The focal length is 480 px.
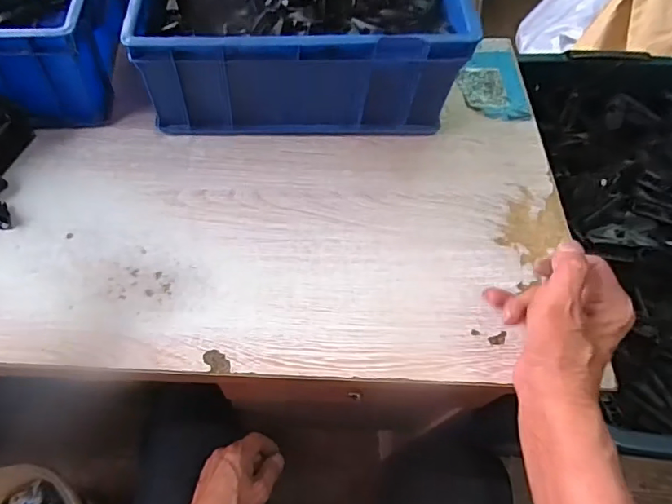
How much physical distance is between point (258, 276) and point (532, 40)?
175.2cm

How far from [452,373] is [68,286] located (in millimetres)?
370

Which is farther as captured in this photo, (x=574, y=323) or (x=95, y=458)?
(x=95, y=458)

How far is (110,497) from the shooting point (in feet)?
3.511

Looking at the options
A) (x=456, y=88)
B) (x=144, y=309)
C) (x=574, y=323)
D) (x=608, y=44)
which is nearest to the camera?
(x=574, y=323)

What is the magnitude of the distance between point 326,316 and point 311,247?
7.7 cm

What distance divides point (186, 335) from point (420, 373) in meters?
0.213

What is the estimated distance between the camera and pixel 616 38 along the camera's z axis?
1431mm

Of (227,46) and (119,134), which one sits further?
(119,134)

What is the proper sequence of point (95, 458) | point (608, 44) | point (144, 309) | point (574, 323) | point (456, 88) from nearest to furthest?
1. point (574, 323)
2. point (144, 309)
3. point (456, 88)
4. point (95, 458)
5. point (608, 44)

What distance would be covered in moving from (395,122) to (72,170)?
0.368m

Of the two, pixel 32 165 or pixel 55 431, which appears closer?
pixel 32 165

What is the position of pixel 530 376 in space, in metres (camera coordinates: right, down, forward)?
(0.143, 0.095, 0.386)

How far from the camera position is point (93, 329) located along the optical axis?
423mm

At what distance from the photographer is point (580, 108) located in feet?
2.491

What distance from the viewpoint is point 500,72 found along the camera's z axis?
0.638m

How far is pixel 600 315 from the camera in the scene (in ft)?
1.277

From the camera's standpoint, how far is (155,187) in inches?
19.60

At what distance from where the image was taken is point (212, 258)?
1.529 ft

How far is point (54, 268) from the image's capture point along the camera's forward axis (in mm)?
445

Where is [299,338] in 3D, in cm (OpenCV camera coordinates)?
(-3.6, 8.0, 43.7)

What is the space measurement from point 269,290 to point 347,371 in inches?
4.17

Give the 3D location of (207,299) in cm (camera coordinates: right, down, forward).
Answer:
(-12.6, 4.7, 44.8)
